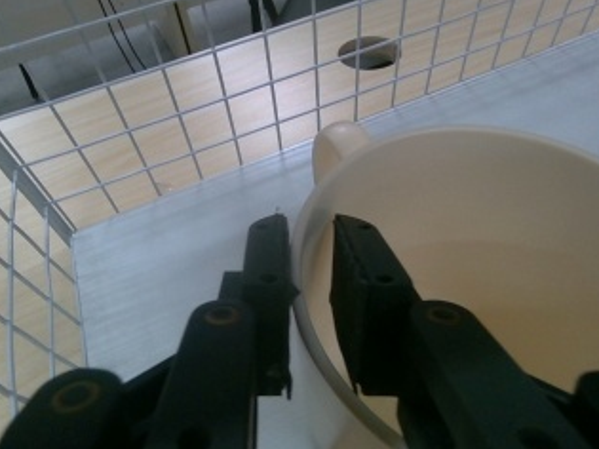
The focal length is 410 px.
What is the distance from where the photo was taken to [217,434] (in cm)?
4.8

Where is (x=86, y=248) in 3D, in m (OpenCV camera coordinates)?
(-0.115, 0.013, 0.214)

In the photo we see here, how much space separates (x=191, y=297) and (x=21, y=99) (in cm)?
200.7

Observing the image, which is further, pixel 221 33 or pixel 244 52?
pixel 221 33

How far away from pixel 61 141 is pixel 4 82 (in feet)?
6.605

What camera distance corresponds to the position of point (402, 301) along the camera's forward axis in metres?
0.076

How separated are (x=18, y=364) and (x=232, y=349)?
0.183 m

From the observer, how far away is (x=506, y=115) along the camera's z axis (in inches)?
10.07

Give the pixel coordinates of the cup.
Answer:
(512, 261)

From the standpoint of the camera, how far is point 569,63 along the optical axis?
283 mm

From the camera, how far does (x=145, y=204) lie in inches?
9.10

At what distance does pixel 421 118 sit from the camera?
262 millimetres

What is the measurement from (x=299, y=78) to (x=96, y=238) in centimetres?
18.6

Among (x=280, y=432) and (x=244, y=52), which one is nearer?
(x=280, y=432)

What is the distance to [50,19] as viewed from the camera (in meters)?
1.632

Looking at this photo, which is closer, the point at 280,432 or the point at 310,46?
the point at 280,432

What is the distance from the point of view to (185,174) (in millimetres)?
259

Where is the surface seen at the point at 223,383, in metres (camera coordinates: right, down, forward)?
(-0.010, 0.022, 0.056)
